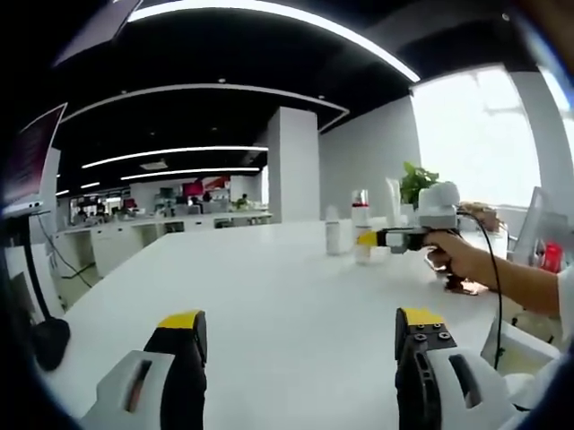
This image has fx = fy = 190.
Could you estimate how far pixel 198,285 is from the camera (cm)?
28.9 centimetres.
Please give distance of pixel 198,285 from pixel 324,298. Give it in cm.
21.4 centimetres.
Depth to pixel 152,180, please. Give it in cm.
432.9 centimetres.
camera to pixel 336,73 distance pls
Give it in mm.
1909 millimetres.
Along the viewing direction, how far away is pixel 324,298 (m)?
0.253 metres.
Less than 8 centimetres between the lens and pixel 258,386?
No.
